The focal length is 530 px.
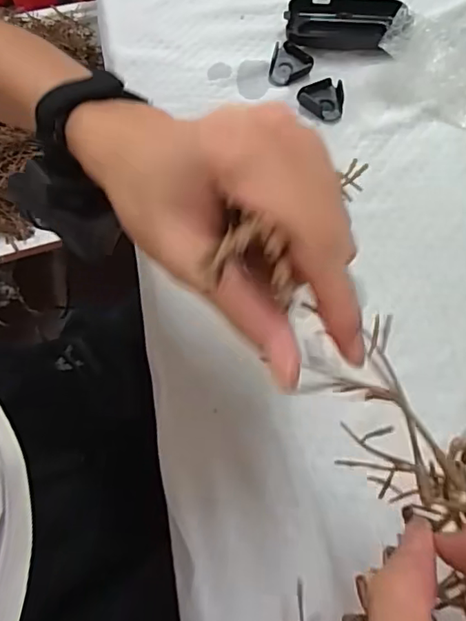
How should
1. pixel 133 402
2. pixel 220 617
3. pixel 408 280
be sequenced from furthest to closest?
pixel 133 402 > pixel 408 280 > pixel 220 617

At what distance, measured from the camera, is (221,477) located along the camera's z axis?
0.35 meters

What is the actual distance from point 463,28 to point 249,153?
0.41m

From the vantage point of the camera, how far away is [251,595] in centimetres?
34.4

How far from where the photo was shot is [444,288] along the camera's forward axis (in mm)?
385

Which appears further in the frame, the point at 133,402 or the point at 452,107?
the point at 133,402

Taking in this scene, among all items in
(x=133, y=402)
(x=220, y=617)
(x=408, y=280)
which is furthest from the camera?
(x=133, y=402)

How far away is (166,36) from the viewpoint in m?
0.45

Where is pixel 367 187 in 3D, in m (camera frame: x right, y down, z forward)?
(0.103, -0.098, 0.399)

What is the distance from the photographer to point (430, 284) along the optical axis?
1.266ft

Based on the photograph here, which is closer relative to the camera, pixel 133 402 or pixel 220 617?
pixel 220 617

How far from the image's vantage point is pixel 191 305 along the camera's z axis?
37.3 centimetres

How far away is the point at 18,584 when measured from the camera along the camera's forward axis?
16.93 inches

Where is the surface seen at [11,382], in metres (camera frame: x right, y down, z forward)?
(-0.204, 0.053, 0.525)

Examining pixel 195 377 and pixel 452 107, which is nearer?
pixel 195 377

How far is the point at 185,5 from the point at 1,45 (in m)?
0.23

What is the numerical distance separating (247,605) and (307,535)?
0.05 meters

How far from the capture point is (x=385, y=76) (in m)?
0.43

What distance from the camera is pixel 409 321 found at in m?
0.38

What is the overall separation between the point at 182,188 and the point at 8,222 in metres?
0.72

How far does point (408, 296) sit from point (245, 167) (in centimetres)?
25.0

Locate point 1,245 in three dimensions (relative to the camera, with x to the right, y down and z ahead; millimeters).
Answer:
(-364, -112, 834)

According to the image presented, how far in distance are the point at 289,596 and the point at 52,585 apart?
20.8 centimetres
